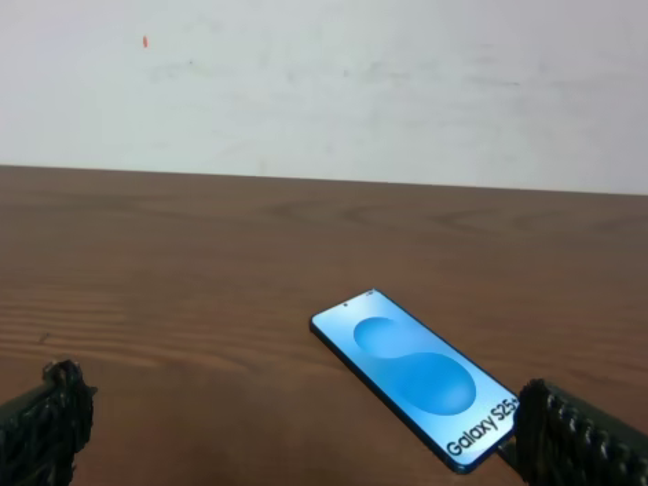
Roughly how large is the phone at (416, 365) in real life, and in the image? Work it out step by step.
Actual size ≈ 15.2 cm
Edges: (350, 299), (497, 446)
Apparent size = √((497 - 350)² + (446 - 299)²) = 208 px
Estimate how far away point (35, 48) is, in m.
0.53
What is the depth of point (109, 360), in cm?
32.0
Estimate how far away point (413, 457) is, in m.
0.27
